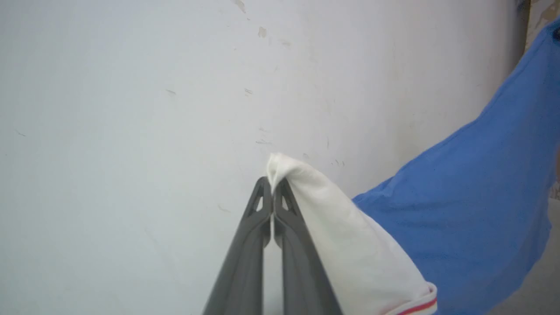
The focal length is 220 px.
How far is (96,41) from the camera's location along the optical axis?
0.969 ft

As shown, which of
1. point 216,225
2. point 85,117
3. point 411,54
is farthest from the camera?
point 411,54

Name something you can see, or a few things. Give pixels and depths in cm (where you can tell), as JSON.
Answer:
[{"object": "pale scuffed wall", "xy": [131, 109], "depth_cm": 32.2}, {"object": "white sleeve", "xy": [350, 244]}]

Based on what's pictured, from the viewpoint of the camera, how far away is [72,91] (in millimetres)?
292

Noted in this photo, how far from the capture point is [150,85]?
32.6 centimetres

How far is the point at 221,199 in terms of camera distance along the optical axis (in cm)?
38.9

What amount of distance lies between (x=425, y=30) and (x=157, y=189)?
2.169 feet

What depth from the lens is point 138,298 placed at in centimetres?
37.0

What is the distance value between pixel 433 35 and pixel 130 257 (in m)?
0.789

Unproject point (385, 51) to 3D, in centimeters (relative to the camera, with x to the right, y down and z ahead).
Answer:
(23.2, -21.8, 46.4)

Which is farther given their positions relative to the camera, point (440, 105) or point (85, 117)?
point (440, 105)

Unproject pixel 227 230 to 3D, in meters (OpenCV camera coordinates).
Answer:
(-0.096, 0.149, 0.405)

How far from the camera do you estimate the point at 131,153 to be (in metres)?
0.330

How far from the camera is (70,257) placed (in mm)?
317

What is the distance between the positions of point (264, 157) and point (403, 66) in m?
0.384

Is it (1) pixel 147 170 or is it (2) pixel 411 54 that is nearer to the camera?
(1) pixel 147 170

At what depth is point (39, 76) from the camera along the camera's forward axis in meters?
0.276

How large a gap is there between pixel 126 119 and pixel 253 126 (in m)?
0.199
